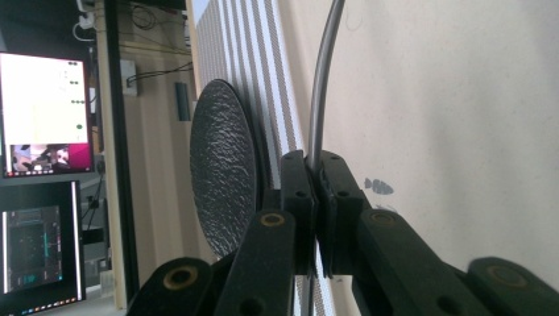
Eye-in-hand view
- camera depth of the point at (x=526, y=49): 10.4 cm.
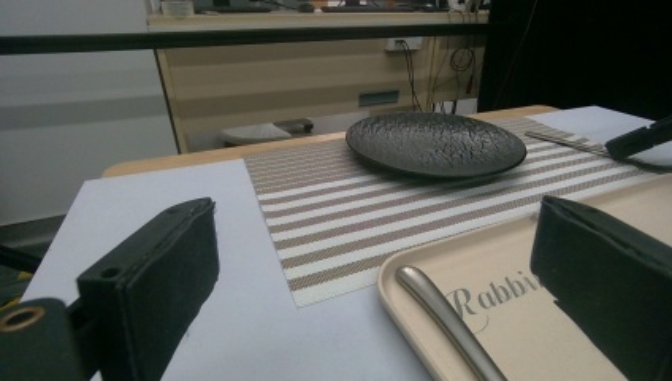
- camera depth of the point at (x=604, y=310): 7.0 cm.
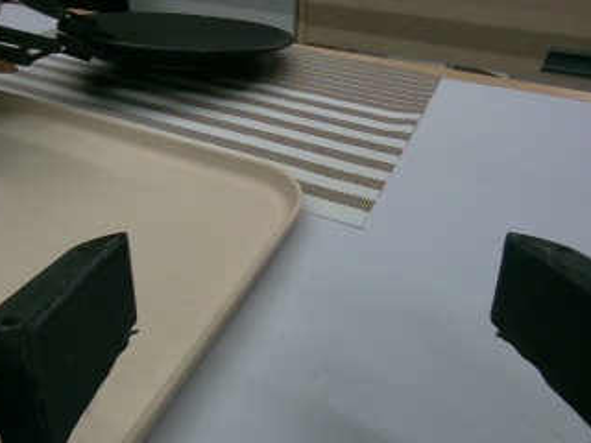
- camera depth of the point at (x=163, y=407): 12.7 cm.
